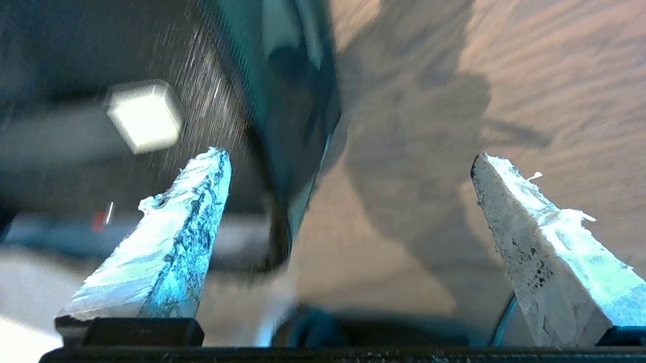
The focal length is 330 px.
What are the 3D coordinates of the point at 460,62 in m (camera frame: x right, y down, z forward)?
(0.100, -0.087, 0.232)

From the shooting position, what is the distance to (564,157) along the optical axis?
10.49 inches

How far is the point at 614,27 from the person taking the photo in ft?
0.66

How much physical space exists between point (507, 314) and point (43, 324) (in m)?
1.02

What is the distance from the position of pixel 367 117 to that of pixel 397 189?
0.09 meters

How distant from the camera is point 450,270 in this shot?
1.283ft

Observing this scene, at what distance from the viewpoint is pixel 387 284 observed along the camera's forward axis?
1.422ft

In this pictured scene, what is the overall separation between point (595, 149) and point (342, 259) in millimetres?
280

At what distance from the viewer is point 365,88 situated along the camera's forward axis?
0.849 ft

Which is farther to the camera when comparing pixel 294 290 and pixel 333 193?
pixel 294 290

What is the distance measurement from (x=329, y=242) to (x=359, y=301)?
5.27 inches

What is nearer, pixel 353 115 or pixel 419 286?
pixel 353 115

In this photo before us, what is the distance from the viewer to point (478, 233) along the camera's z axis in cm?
34.2

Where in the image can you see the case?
(202, 101)

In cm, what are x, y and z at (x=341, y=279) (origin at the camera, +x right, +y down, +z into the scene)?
(2.7, 13.3, 44.3)

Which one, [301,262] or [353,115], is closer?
[353,115]

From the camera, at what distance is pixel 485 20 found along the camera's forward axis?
8.33 inches

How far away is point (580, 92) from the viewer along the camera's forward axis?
230 millimetres
